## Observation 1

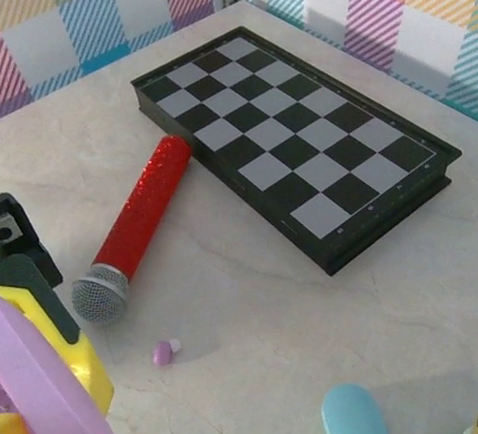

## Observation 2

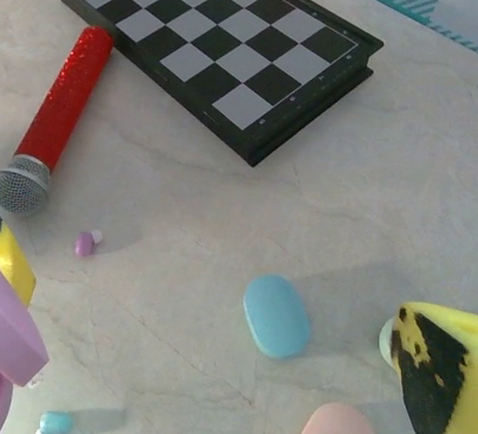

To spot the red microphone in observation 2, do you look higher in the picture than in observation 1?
yes
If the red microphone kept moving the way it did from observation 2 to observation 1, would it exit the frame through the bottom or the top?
the bottom
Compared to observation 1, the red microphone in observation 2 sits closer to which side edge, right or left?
left
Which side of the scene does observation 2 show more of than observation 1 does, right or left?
right
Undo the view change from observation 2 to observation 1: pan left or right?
right
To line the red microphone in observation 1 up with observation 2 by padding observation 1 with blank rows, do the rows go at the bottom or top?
bottom
